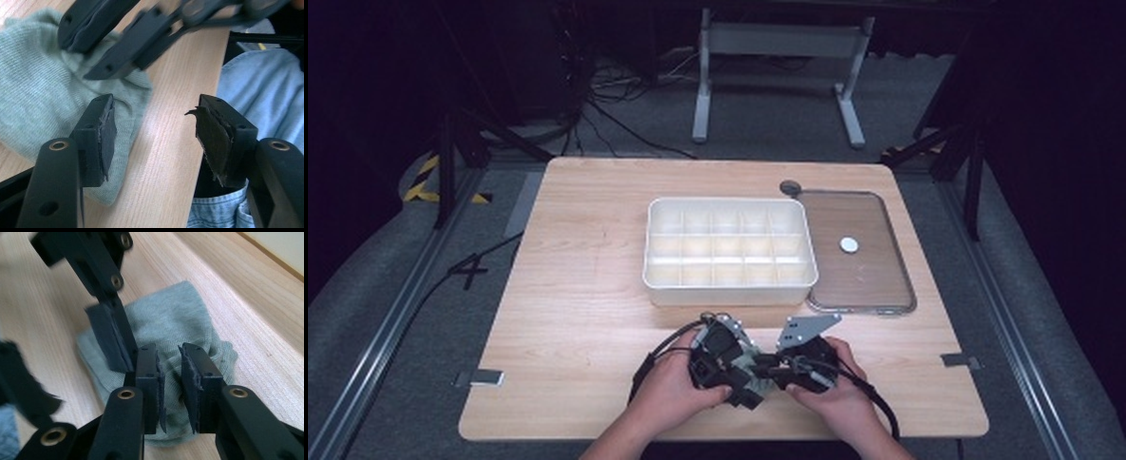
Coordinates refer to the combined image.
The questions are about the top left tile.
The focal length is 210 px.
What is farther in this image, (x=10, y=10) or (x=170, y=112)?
(x=170, y=112)

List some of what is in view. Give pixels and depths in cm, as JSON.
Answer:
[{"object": "single crumpled grey-green knitted cloth", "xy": [11, 100], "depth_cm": 6.9}]

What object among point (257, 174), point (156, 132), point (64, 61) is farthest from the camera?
point (156, 132)

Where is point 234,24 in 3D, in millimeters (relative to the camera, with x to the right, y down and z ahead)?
(31, -34, 80)

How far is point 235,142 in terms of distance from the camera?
0.069 m

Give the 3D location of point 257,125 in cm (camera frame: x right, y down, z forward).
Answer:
(12.1, 1.4, 24.4)

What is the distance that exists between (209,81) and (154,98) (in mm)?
56

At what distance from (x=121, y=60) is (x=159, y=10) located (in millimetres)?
22

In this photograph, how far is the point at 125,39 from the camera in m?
0.078

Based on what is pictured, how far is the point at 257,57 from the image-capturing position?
27.6cm

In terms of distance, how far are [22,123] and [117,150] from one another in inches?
1.69

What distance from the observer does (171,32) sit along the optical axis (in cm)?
8.0

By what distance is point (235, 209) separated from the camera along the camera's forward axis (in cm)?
19.8

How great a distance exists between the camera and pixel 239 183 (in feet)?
0.247

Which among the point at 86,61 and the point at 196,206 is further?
the point at 196,206

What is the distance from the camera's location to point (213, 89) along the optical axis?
0.554 ft

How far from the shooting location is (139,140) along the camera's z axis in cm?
12.7

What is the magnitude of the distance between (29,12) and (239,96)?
235mm
